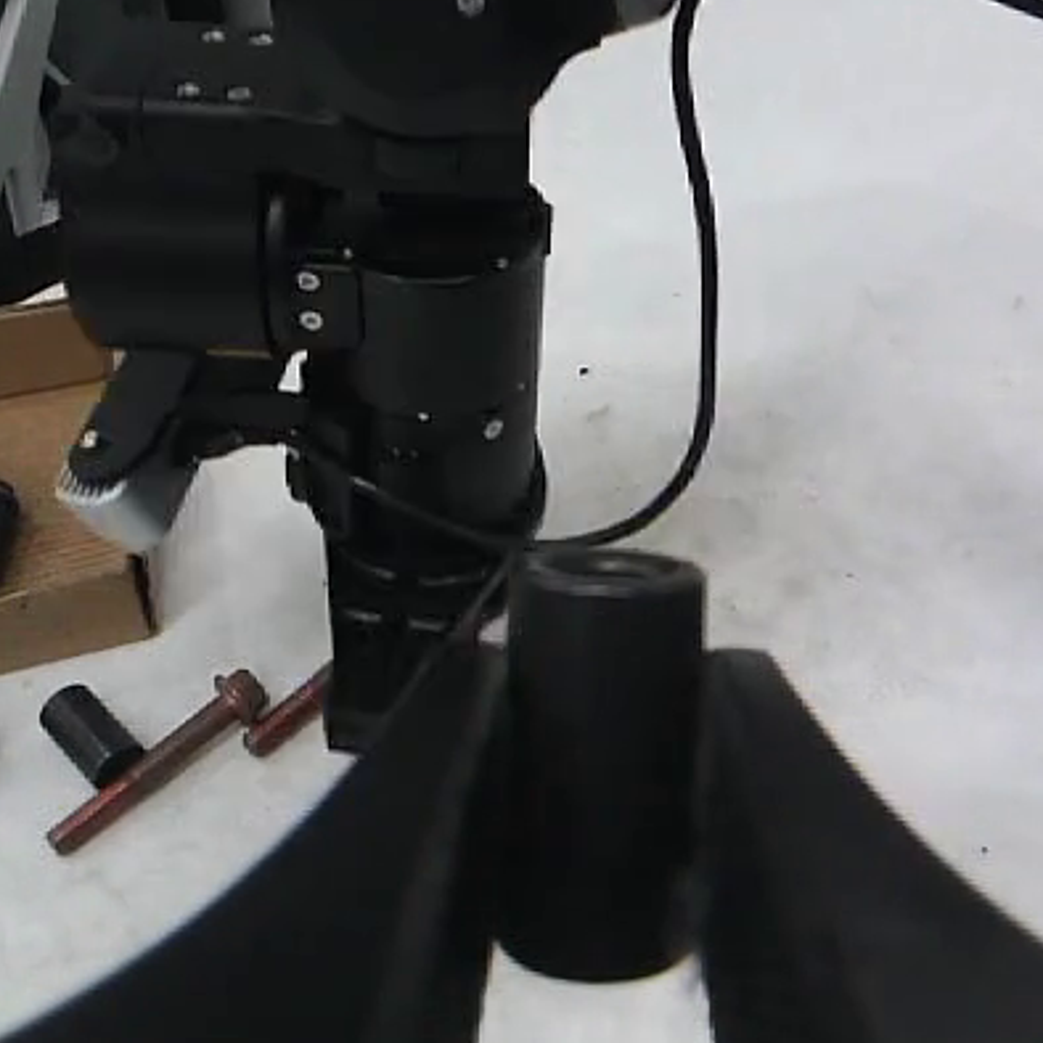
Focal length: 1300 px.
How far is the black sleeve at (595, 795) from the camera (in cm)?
10.8
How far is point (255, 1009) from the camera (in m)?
0.063
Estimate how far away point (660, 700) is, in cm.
10.9
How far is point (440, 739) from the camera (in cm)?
9.5
